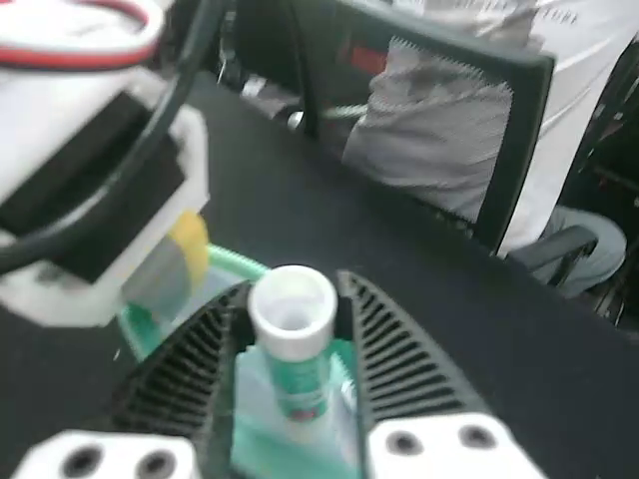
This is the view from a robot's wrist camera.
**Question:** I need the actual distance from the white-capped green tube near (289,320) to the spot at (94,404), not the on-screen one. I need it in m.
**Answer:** 0.202 m

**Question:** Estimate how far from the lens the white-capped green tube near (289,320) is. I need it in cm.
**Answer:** 12.5 cm

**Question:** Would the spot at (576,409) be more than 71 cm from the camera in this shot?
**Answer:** No

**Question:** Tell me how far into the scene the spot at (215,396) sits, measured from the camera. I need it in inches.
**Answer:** 3.5 in

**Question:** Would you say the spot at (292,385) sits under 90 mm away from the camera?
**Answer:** No

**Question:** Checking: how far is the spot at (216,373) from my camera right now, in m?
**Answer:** 0.096 m

